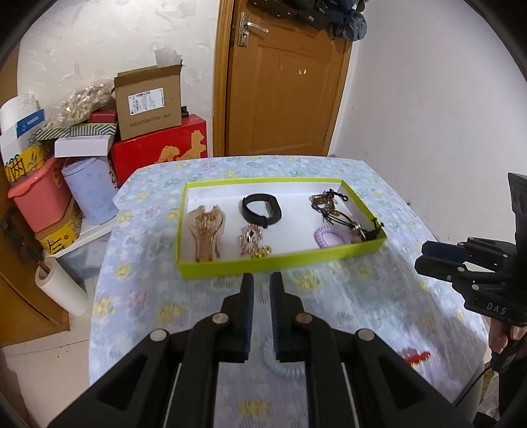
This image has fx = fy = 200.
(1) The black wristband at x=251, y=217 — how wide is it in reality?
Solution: Approx. 0.056 m
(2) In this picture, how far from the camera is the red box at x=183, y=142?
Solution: Approx. 0.713 m
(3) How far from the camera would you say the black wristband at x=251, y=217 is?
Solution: Approx. 0.279 m
